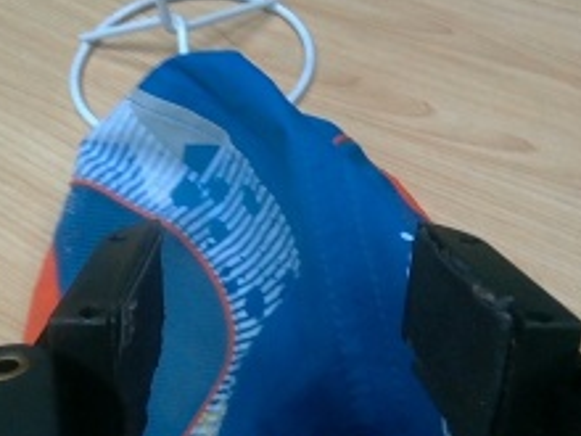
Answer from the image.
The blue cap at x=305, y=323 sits 0.14 m from the camera.
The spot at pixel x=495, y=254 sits 0.09 m from the camera.
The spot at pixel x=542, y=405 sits 0.07 m from the camera.
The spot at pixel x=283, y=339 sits 0.14 m from the camera.
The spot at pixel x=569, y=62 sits 0.32 m from the camera.
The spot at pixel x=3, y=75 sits 0.33 m from the camera.
